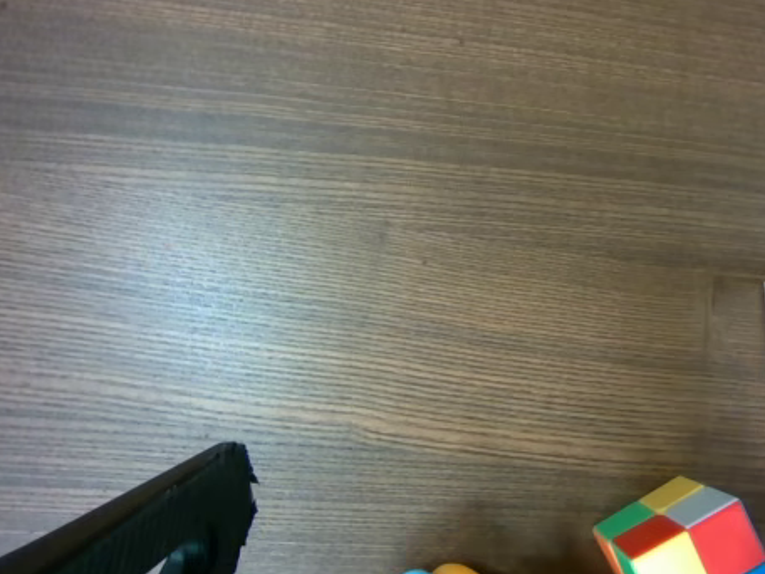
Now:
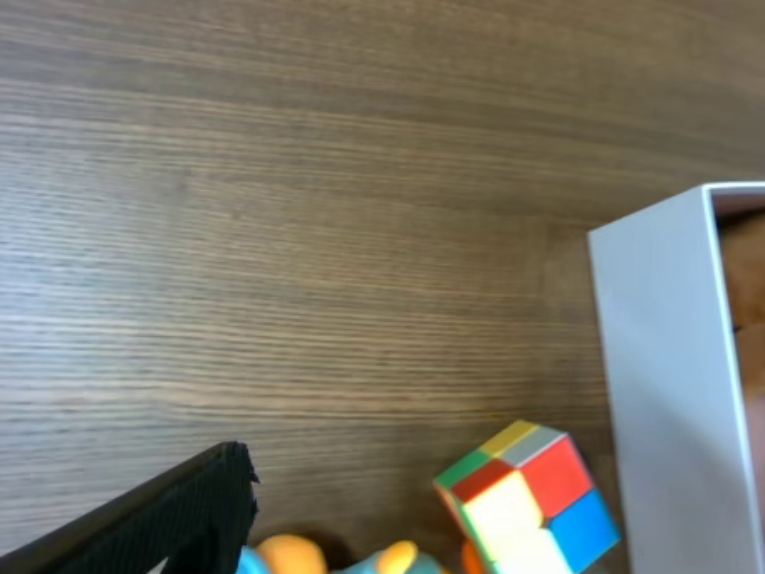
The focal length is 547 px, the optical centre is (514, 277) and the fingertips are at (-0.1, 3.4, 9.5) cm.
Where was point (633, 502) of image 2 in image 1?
out of view
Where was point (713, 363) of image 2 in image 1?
out of view
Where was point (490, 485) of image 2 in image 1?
[658, 544]
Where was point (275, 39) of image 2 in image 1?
[464, 103]
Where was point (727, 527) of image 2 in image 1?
out of view
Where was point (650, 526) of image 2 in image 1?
out of view
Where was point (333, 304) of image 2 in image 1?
[504, 347]
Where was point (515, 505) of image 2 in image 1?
[686, 569]
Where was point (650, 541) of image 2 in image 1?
out of view
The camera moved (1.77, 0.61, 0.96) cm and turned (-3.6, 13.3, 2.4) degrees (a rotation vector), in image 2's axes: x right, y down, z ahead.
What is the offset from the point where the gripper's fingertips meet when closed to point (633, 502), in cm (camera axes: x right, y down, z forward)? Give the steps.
In image 1: out of view, so can't triangulate
Estimated depth ≈ 26.8 cm
Right of the camera = (x - centre x) · depth / focal length = (633 - 514) · 26.8 / 547 = 5.8 cm
Down from the camera = (y - centre y) · depth / focal length = (502 - 277) · 26.8 / 547 = 11.0 cm
From the fingertips = (right, down, depth) - fingertips = (5.8, 11.0, 26.8) - (-0.1, 3.4, 9.5) = (5.9, 7.6, 17.3) cm
Would the fingertips close on that exact spot? no
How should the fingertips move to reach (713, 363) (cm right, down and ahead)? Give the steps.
In image 1: out of view, so can't triangulate
Estimated depth ≈ 20.8 cm
Right of the camera = (x - centre x) · depth / focal length = (713 - 514) · 20.8 / 547 = 7.6 cm
Down from the camera = (y - centre y) · depth / focal length = (363 - 277) · 20.8 / 547 = 3.3 cm
From the fingertips = (right, down, depth) - fingertips = (7.6, 3.3, 20.8) - (-0.1, 3.4, 9.5) = (7.7, -0.1, 11.3) cm
Would the fingertips close on that exact spot? no
